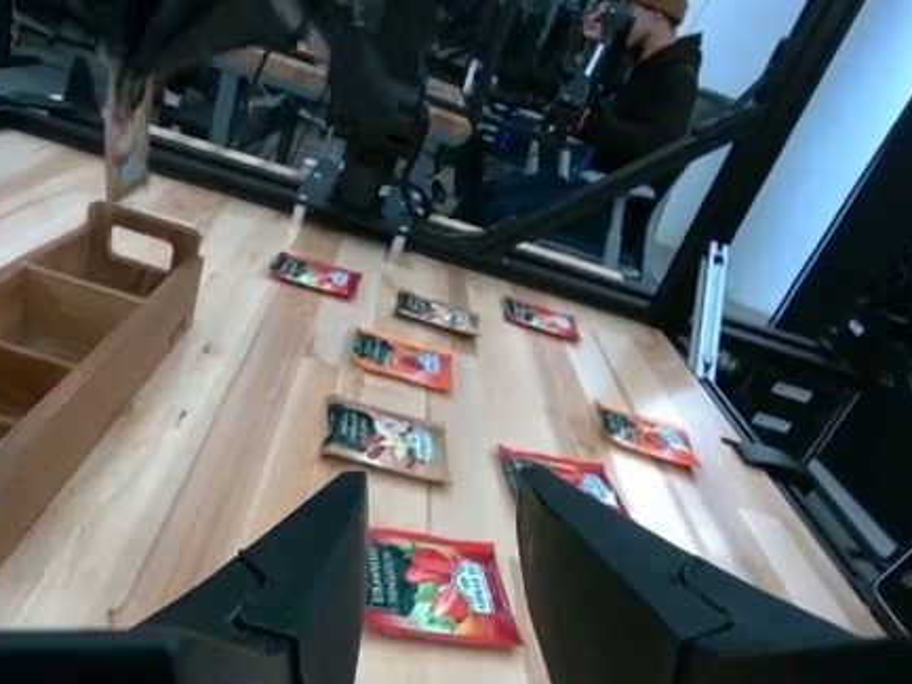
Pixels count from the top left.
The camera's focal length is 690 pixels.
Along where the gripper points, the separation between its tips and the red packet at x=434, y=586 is 0.164 metres.
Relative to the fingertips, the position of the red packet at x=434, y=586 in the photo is lower.
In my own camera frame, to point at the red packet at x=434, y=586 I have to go down.
